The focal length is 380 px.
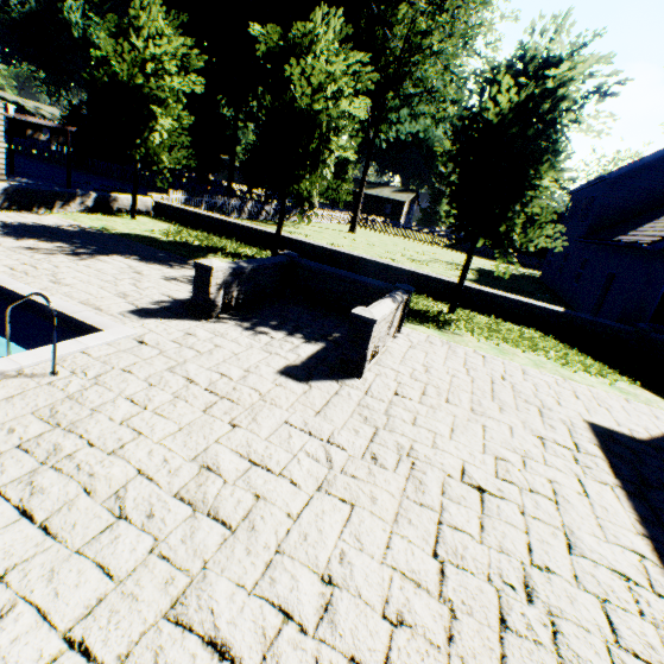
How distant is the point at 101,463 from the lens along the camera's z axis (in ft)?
11.3

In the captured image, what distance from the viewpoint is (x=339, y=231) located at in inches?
1302

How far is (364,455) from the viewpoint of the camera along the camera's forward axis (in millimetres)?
4441

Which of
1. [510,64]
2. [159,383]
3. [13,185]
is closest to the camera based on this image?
[159,383]

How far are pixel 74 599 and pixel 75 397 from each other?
2.38m

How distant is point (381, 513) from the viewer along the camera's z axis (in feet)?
12.1

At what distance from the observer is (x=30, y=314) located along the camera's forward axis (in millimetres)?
6448

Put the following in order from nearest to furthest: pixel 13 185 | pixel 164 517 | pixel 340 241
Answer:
pixel 164 517, pixel 13 185, pixel 340 241

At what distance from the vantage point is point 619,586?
11.6 feet

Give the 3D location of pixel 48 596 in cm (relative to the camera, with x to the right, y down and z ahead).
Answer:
(-177, 164, 240)

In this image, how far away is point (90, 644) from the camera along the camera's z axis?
7.35ft

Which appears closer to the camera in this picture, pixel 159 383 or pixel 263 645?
pixel 263 645

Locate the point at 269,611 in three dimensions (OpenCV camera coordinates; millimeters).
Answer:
(-427, 1872, 2640)

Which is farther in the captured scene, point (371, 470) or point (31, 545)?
point (371, 470)

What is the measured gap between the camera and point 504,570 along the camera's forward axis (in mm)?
3409

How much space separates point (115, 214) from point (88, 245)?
6408 millimetres

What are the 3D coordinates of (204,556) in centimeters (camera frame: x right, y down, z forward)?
(-95, 166, 288)

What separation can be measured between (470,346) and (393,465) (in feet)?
19.0

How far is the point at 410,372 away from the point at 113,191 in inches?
959

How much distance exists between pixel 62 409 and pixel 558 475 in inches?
232

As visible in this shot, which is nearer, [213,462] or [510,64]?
[213,462]

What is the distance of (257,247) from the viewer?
15.4m

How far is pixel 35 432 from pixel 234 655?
2742 mm
